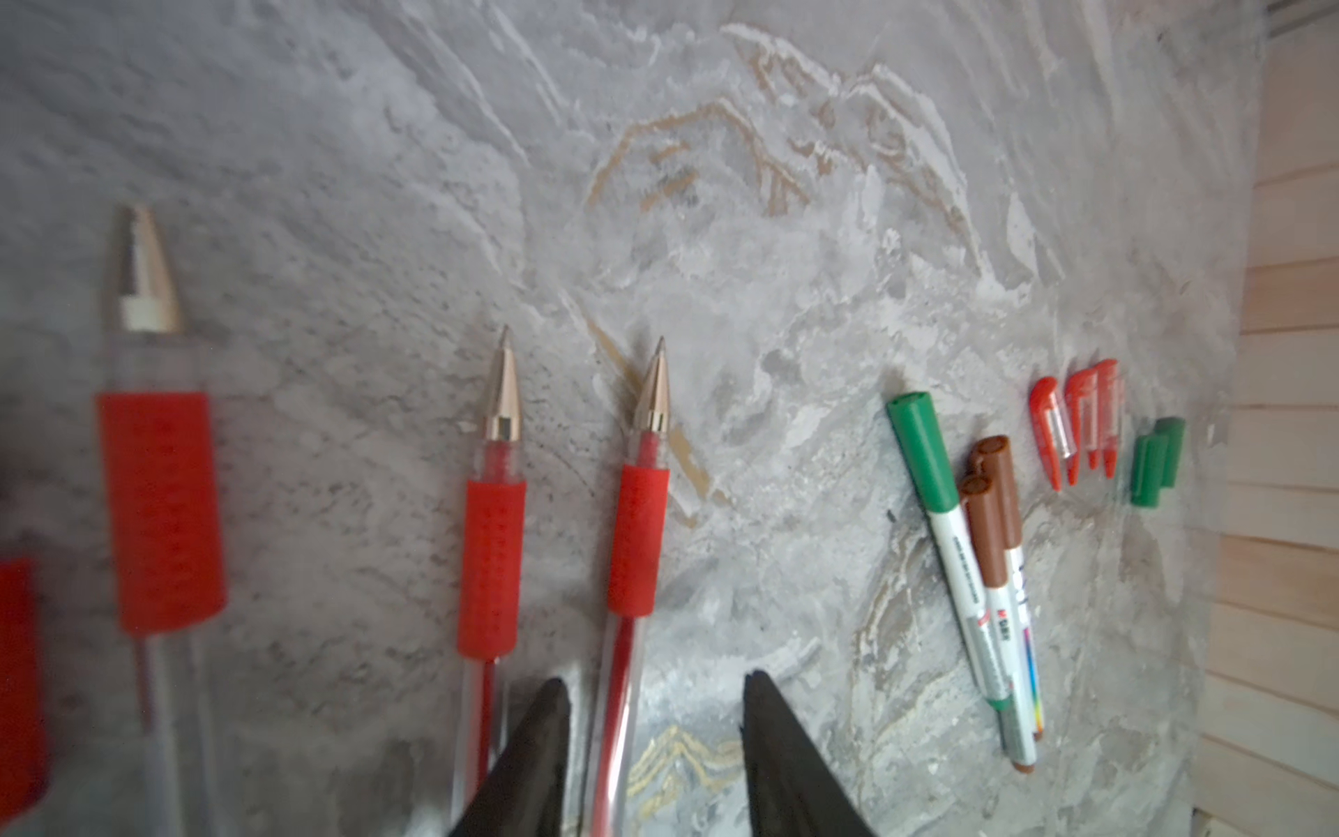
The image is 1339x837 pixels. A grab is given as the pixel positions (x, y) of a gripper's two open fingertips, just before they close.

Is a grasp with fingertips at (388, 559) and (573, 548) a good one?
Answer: Yes

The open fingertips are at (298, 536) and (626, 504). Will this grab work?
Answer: No

